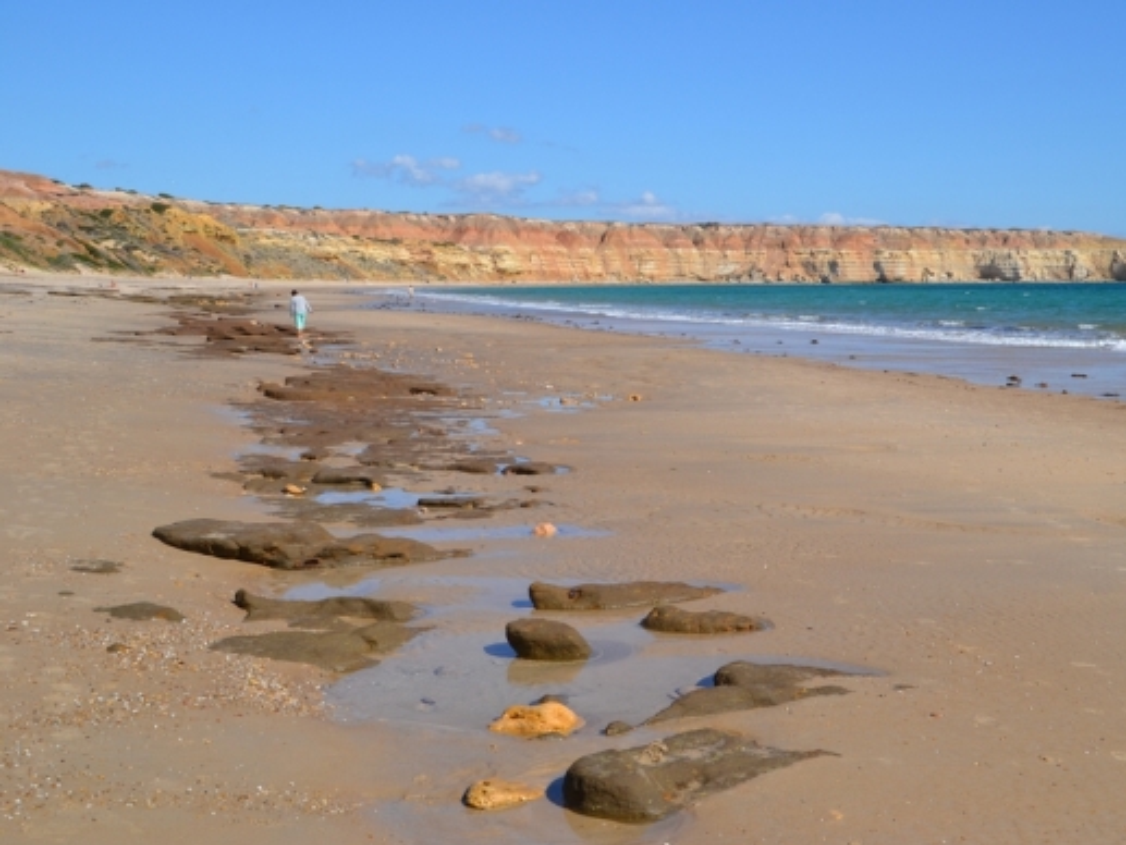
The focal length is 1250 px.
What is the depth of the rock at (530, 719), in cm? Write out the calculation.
Endpoints: (489, 726), (583, 720)
Real size ≈ 36.0 cm
Apparent size = √((583 - 489)² + (726 - 720)²) = 94 px
Depth = focal length × real size / apparent size = 1250 × 36.0 / 94 = 478.7 cm
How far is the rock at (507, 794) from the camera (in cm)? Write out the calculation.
Endpoints: (462, 794), (543, 794)
Real size ≈ 26.5 cm
Apparent size = 543 - 462 = 81 px
Depth = focal length × real size / apparent size = 1250 × 26.5 / 81 = 409.0 cm
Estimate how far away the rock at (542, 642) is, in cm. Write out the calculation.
Endpoints: (505, 638), (587, 642)
Real size ≈ 37.7 cm
Apparent size = √((587 - 505)² + (642 - 638)²) = 82 px
Depth = focal length × real size / apparent size = 1250 × 37.7 / 82 = 574.7 cm
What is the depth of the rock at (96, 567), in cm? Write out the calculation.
Endpoints: (71, 565), (122, 567)
Real size ≈ 27.1 cm
Apparent size = √((122 - 71)² + (567 - 565)²) = 51 px
Depth = focal length × real size / apparent size = 1250 × 27.1 / 51 = 664.2 cm
